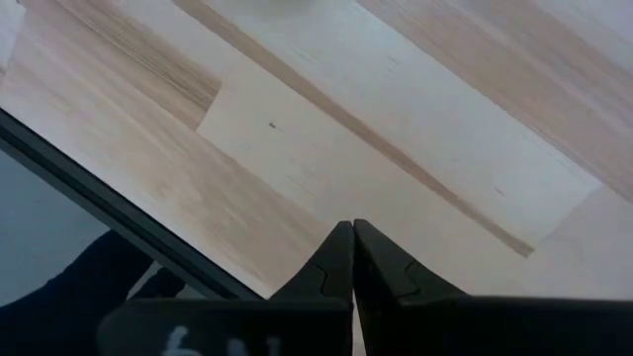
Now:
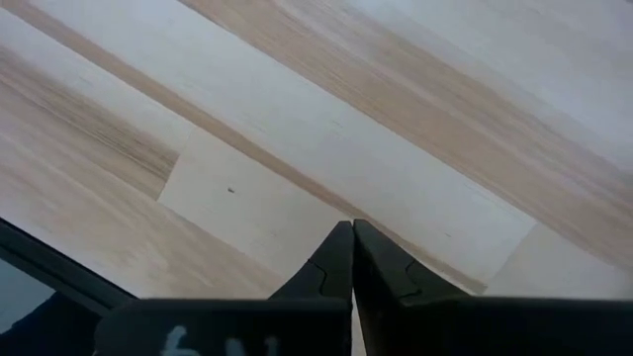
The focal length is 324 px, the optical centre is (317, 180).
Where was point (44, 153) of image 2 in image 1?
[87, 75]
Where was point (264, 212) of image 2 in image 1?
[304, 150]
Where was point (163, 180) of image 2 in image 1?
[204, 110]
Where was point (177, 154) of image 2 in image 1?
[220, 83]
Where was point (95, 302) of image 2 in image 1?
[129, 229]
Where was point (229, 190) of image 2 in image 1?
[271, 125]
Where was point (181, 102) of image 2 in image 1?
[228, 27]
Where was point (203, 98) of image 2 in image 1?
[251, 24]
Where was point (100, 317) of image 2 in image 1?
[133, 245]
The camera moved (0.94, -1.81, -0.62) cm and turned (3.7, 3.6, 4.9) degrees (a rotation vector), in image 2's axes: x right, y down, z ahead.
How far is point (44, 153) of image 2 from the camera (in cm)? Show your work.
In image 1: (87, 75)
Lens distortion: small
Without the rotation = (87, 75) rotated by (-3.7, -3.6, -4.9) degrees = (52, 114)
Parallax in y = 114 − 153 = -39 px
Pixels from centre = 114 − 180 = -66 px
Depth = (focal length × move down − pixels from centre × move ahead) / parallax = (324 × (-1.81) − (-66) × (-0.62)) / (-39) = (-586.44 − 40.92) / (-39) = -627.36 / (-39) = 16.1 cm
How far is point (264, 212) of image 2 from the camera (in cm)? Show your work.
In image 1: (304, 150)
Lens distortion: small
Without the rotation = (304, 150) rotated by (-3.7, -3.6, -4.9) degrees = (282, 173)
Parallax in y = 173 − 212 = -39 px
Pixels from centre = 173 − 180 = -7 px
Depth = (focal length × move down − pixels from centre × move ahead) / parallax = (324 × (-1.81) − (-7) × (-0.62)) / (-39) = (-586.44 − 4.34) / (-39) = -590.78 / (-39) = 15.1 cm
